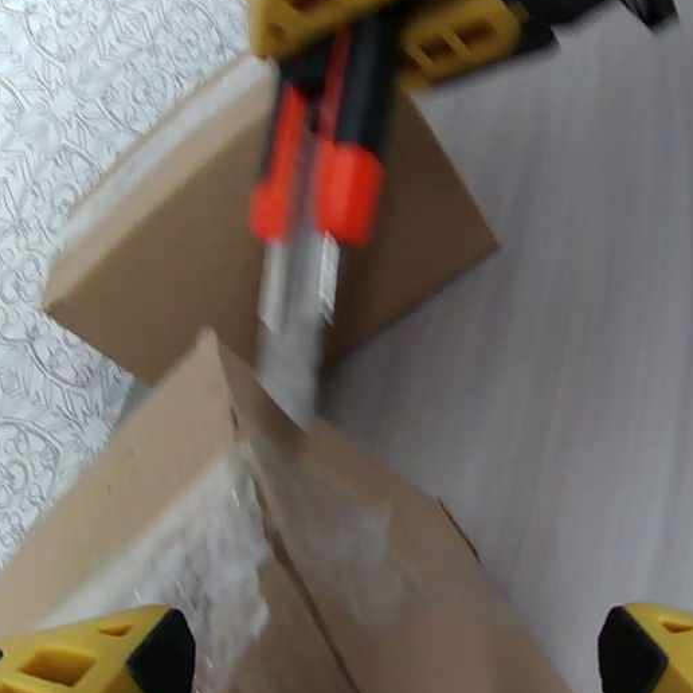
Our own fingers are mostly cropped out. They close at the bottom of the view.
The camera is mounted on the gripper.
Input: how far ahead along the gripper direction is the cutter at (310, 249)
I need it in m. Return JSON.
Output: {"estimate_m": 0.065}
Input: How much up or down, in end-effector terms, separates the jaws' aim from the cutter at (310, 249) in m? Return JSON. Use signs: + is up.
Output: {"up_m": 0.051}
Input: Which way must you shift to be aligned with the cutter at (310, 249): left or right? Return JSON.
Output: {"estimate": "left"}
